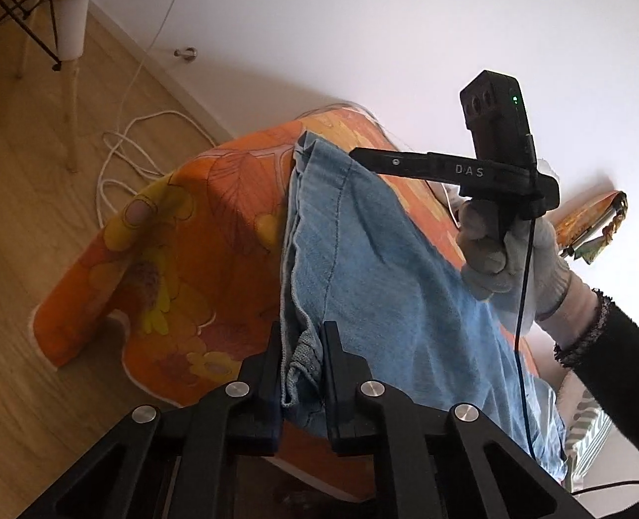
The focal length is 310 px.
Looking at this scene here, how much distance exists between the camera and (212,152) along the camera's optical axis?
6.35 inches

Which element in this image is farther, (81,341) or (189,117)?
(189,117)

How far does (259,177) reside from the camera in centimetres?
17.8

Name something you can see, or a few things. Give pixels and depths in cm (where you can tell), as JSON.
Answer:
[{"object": "white cable", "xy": [127, 155]}, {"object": "orange flowered cloth", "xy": [191, 244], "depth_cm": 16.9}]

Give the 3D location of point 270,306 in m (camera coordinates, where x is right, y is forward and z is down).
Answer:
(-0.029, 0.178, 0.028)

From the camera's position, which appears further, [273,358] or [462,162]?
[462,162]

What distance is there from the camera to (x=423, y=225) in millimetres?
410

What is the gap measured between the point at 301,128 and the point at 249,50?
1.855 feet

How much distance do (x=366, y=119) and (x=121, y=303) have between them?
1.965 feet

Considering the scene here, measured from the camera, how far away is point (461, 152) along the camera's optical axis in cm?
65.9

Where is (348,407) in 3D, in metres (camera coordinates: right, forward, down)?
(0.008, 0.073, 0.039)

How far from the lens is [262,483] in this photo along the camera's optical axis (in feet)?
1.24

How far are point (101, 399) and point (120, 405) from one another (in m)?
0.03

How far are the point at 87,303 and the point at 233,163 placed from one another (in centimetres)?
17.1

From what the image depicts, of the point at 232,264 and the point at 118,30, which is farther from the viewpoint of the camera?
the point at 118,30

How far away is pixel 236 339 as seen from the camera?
212mm

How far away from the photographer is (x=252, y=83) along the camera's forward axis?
27.21 inches

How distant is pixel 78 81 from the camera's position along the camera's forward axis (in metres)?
0.48
